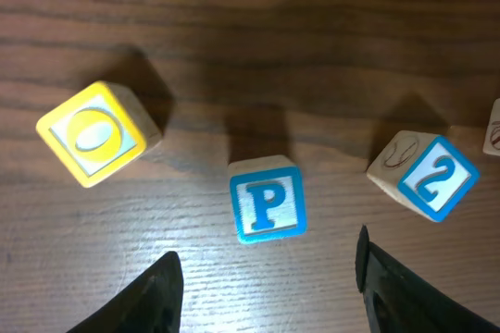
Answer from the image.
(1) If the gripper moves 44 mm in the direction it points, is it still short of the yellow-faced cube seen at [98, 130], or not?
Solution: no
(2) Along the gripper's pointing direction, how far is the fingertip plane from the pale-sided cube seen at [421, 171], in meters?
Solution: 0.045 m
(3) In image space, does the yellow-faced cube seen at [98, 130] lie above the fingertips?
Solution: yes
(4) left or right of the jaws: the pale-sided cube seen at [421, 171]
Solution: right
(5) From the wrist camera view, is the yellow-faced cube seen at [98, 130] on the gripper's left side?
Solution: yes
